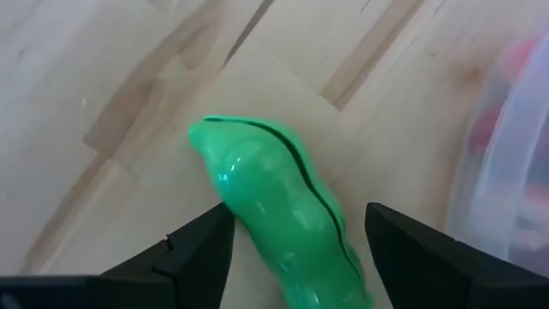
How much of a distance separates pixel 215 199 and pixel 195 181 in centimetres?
1.1

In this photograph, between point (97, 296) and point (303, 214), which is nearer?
point (97, 296)

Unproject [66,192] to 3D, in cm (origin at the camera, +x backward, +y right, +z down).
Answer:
(-12.1, -8.5, 1.5)

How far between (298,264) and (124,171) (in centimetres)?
7.9

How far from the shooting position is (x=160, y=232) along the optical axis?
126 millimetres

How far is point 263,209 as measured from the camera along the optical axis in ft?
0.323

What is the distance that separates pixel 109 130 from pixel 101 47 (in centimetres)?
3.3

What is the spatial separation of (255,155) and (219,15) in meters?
0.067

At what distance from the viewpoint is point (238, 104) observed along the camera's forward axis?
130mm

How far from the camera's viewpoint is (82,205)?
121mm

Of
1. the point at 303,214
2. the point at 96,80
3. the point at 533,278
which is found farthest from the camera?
the point at 96,80

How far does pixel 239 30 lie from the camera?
5.06 inches

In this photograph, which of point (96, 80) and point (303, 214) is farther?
point (96, 80)

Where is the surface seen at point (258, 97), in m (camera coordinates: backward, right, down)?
(-0.131, -0.007, -0.025)

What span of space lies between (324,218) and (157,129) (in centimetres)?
7.6

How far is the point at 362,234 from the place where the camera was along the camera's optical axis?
141mm

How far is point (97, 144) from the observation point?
122mm

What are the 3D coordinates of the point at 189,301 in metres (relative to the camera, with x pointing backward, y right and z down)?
(-0.063, -0.018, 0.031)

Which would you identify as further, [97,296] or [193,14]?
[193,14]

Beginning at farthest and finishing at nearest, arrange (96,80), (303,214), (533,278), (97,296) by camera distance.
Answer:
(96,80) > (303,214) > (533,278) > (97,296)

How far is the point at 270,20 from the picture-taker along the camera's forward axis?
0.427ft

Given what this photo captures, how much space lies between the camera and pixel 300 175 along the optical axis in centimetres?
10.8

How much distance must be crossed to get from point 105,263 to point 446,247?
12.6 cm
